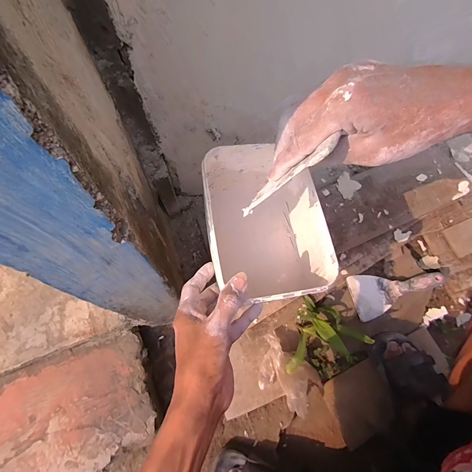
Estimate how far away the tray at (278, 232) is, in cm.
37.7
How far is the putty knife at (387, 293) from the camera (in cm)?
62.4
